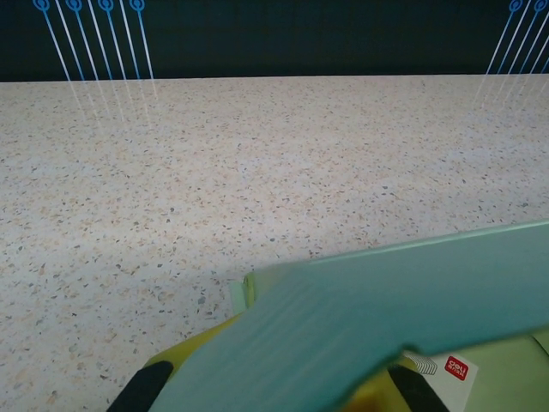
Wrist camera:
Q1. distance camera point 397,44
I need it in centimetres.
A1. 47.2 centimetres

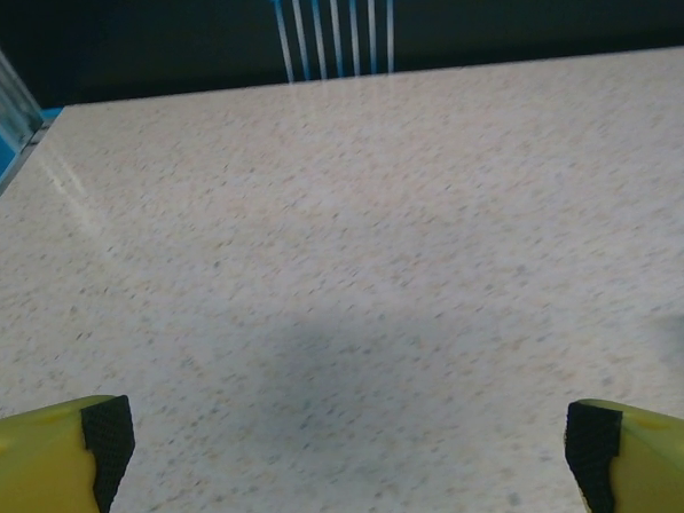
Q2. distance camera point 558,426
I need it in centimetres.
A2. 23.1 centimetres

